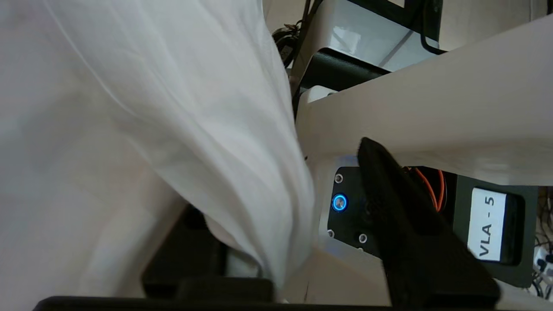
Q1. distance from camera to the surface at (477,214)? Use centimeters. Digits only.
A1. 28.2

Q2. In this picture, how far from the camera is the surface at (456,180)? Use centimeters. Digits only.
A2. 27.7

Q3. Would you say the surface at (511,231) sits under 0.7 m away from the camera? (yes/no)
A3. Yes.

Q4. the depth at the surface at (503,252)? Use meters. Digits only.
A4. 0.291

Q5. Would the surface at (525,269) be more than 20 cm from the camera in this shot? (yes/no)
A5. Yes.

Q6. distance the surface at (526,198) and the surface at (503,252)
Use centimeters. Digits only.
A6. 6.4

